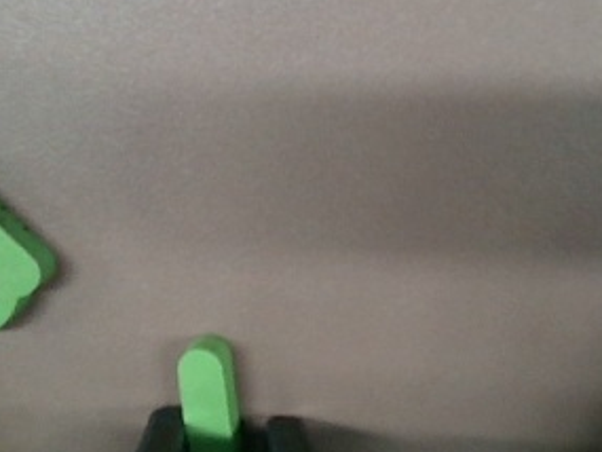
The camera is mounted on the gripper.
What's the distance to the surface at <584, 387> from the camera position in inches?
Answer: 5.9 inches
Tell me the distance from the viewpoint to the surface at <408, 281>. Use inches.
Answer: 5.9 inches
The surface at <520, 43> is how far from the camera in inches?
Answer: 5.4 inches
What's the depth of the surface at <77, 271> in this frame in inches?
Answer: 6.1 inches
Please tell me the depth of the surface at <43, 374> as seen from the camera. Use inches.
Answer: 6.3 inches
